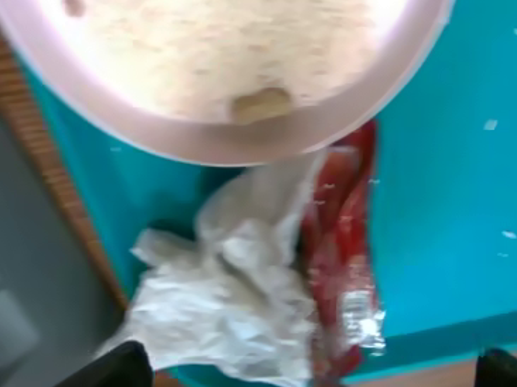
[request] What's the left/right, up/down, in/out move that gets the jaws onto the plate seen at (216, 34) in cm?
[reply] Measured from the fingertips in the gripper frame, the plate seen at (216, 34) lies 4 centimeters to the left, 5 centimeters up and 13 centimeters forward.
[request] Which direction and how far sideways to align the fingertips with the crumpled napkin seen at (222, 288) in cm?
[reply] In the left-right direction, the crumpled napkin seen at (222, 288) is displaced from the claw by 4 centimeters to the left.
[request] If we only count the gripper's forward direction, how far is the crumpled napkin seen at (222, 288) from the fingertips in cm?
[reply] Depth-wise, along the approach, the crumpled napkin seen at (222, 288) lies in front of the fingers by 10 centimeters.
